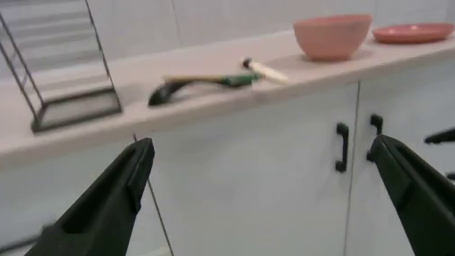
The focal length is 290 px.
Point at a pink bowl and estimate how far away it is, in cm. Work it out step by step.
Location: (331, 36)
Edges: (297, 39), (366, 36)
Size in pixels = sqrt((366 - 297)**2 + (39 - 36)**2) = 69 px
Actual size ~ 12.8 cm
Distance = focal length * actual size / size in pixels = 290 * 12.8 / 69 = 53.8 cm
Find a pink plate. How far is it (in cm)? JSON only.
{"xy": [419, 32], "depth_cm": 65.4}
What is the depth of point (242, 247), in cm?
58.5
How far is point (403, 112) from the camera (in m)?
0.61
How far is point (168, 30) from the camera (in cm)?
92.0
